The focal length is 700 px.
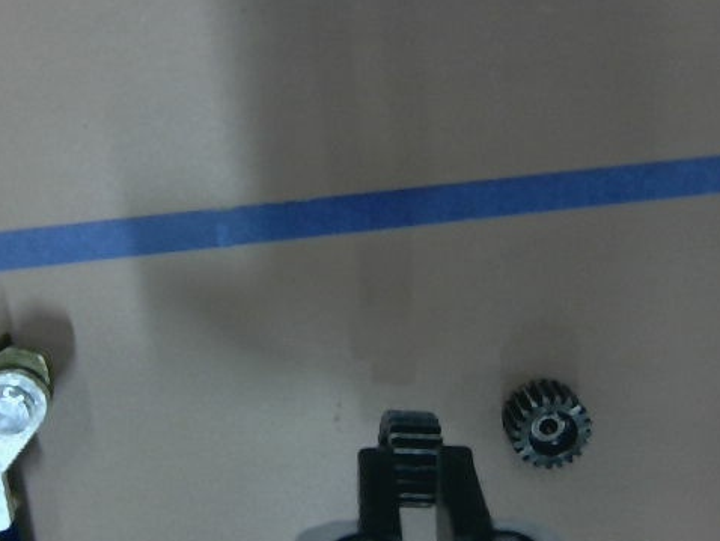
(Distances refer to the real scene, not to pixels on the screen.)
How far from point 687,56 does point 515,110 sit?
44 mm

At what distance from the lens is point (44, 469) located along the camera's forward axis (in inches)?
7.46

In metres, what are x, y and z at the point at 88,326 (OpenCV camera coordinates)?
(-0.069, 0.014, 0.179)

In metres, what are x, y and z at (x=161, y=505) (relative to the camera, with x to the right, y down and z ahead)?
(-0.054, 0.065, 0.195)

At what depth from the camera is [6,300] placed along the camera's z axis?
0.176m

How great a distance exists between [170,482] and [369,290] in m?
0.076

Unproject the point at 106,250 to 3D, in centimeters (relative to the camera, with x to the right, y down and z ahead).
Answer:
(-6.3, -0.5, 17.4)

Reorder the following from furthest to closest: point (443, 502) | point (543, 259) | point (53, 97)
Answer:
point (543, 259) → point (53, 97) → point (443, 502)

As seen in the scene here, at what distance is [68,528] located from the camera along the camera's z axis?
0.195 meters

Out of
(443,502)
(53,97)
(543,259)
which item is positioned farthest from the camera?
(543,259)

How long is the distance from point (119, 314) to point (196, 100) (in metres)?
0.058

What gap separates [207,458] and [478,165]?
0.107 metres

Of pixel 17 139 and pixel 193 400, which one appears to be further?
pixel 193 400

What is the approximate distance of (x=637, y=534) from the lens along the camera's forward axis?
20.9 centimetres

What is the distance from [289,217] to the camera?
175 millimetres

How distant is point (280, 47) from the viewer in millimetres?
163

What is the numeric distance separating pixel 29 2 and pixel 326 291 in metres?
0.097

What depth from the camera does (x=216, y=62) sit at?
0.163 meters

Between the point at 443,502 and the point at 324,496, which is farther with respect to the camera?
the point at 324,496

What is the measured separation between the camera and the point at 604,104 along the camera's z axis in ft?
0.565

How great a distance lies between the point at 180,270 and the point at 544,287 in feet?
0.310

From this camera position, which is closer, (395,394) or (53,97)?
(53,97)

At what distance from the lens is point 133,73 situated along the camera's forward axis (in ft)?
0.532
